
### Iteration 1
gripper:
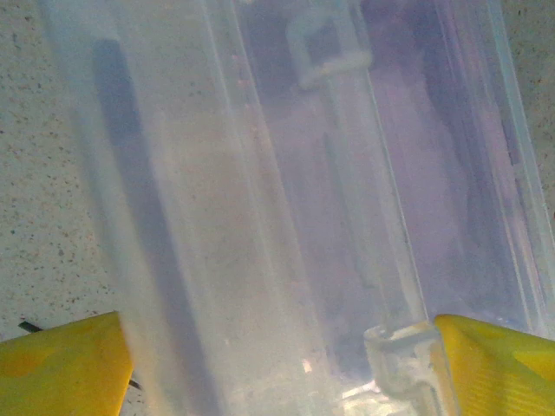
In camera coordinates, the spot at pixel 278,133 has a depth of 9.8 inches.
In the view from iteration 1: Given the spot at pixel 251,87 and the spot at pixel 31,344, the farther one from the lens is the spot at pixel 251,87.
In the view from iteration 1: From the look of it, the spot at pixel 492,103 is 11.8 inches from the camera.

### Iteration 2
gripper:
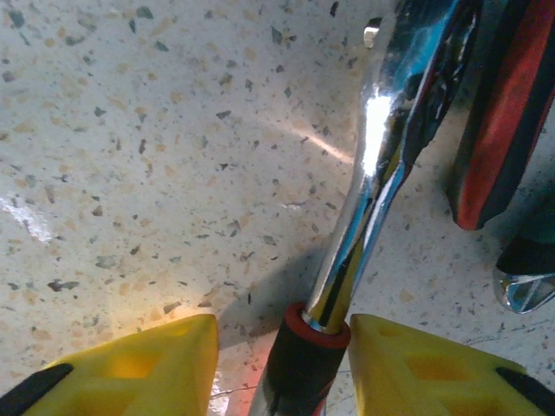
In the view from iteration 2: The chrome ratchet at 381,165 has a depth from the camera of 2.9 inches.

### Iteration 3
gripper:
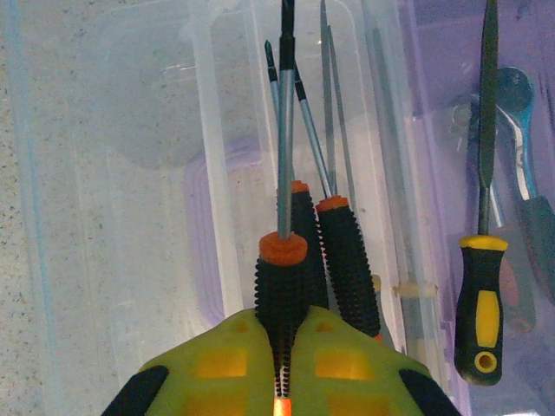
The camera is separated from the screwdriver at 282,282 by 3.3 inches.
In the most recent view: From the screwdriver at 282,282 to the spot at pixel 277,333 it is 0.5 inches.
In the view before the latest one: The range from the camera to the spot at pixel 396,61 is 2.6 inches.

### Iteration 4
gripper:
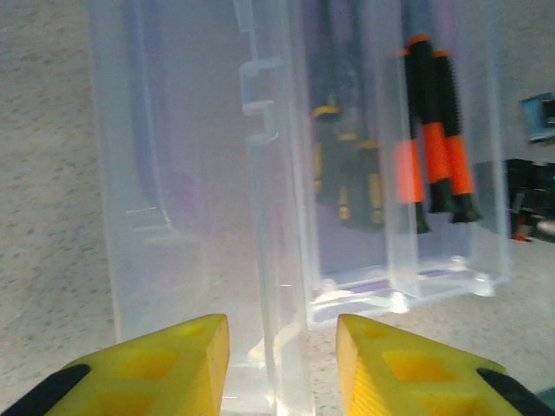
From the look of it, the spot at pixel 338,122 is 12.3 inches from the camera.
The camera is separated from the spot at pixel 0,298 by 9.2 inches.
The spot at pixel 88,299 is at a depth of 9.9 inches.
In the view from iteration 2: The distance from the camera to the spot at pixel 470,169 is 3.4 inches.

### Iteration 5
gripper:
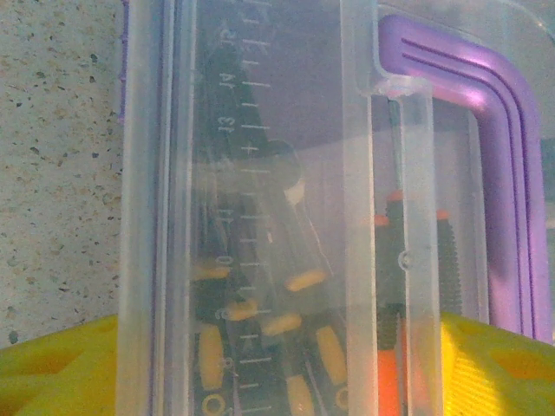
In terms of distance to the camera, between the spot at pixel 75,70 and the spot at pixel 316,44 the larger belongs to the spot at pixel 75,70.
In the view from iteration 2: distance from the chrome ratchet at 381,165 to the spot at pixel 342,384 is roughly 2.9 inches
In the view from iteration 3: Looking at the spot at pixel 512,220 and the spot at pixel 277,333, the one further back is the spot at pixel 512,220.
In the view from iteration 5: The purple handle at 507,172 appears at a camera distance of 5.5 inches.
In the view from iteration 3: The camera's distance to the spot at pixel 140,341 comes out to 9.4 inches.
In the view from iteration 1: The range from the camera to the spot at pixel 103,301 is 10.6 inches.
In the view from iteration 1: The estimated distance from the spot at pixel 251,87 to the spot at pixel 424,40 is 6.5 inches.
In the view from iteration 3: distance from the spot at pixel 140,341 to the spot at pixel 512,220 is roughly 10.4 inches
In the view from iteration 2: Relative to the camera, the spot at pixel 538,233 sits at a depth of 3.7 inches.
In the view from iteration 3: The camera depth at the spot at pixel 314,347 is 2.8 inches.
